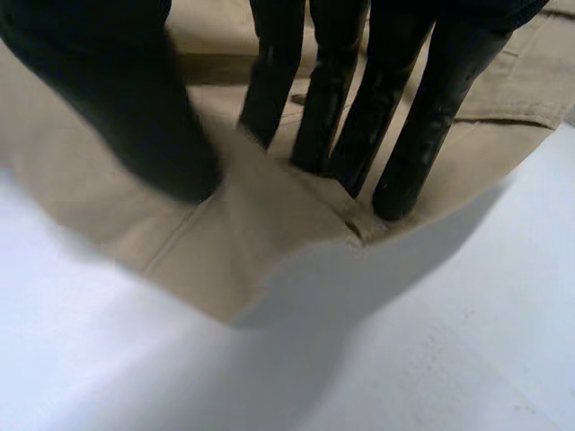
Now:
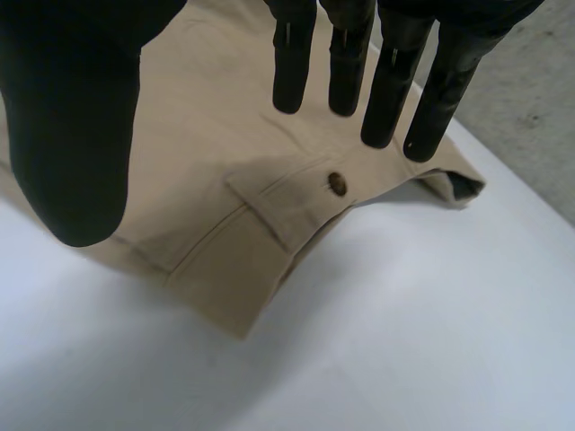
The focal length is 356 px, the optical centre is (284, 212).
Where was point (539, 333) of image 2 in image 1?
out of view
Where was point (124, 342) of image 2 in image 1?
[286, 399]
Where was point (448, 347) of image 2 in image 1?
out of view
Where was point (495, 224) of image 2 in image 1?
out of view
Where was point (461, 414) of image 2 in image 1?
out of view
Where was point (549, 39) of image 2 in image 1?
out of view
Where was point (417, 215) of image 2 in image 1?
[509, 206]
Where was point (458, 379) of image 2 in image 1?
out of view
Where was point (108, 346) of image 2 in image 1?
[273, 406]
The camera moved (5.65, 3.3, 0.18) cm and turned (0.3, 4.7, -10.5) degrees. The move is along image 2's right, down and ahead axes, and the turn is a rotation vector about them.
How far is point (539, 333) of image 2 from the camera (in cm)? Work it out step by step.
Match in image 1: out of view, so can't triangulate
Depth by eye ≈ 35.1 cm
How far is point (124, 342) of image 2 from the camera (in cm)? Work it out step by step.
Match in image 1: (286, 399)
Lens distortion: small
Corrected for the turn = (286, 399) rotated by (-0.3, -4.7, 10.5) degrees = (222, 397)
Parallax in x = 222 - 124 = 98 px
Pixels from centre = 222 - 284 = -62 px
Depth = (focal length * move right - pixels from centre * move ahead) / parallax = (356 * 5.65 - (-62) * 0.18) / 98 = (2011.4 - (-11.16)) / 98 = 2022.56 / 98 = 20.6 cm
